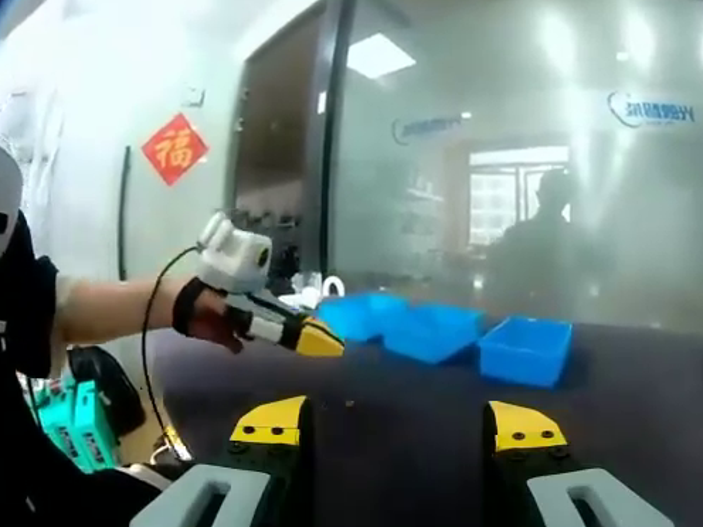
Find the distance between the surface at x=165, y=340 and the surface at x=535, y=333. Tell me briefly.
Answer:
Roughly 68.6 centimeters.
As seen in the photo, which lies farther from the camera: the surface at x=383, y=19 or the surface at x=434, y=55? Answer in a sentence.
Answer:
That's the surface at x=383, y=19.
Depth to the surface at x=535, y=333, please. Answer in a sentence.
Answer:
It's about 42.7 centimeters away.
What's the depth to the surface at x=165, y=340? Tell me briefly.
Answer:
Around 50.2 centimeters.
